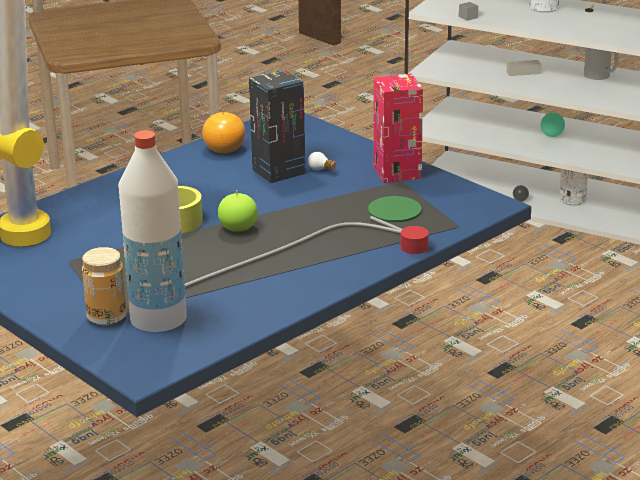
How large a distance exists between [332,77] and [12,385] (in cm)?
188.0

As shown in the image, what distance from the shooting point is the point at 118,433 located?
3130 mm

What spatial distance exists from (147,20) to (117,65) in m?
0.26

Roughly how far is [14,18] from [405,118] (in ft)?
2.37

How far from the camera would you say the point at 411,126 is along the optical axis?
2738 mm

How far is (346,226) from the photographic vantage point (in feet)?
8.62

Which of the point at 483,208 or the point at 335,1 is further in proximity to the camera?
the point at 335,1

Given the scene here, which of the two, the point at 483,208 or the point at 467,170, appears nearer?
the point at 483,208

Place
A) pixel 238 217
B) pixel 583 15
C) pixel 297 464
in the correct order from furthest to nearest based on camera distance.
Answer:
pixel 583 15 → pixel 297 464 → pixel 238 217

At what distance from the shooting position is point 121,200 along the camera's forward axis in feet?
7.39

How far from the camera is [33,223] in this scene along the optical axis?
258.3 cm

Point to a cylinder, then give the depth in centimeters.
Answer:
[414,240], 252.7 centimeters

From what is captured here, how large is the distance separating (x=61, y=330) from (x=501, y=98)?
8.420 ft

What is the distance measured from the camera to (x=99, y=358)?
2269 mm

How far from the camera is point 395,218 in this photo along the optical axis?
2.64 metres

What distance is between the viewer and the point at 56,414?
3.19m

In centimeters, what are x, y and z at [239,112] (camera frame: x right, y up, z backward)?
(-24.3, 38.5, -459.0)

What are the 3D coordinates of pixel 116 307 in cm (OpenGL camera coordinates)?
(-31.3, -10.4, -233.6)
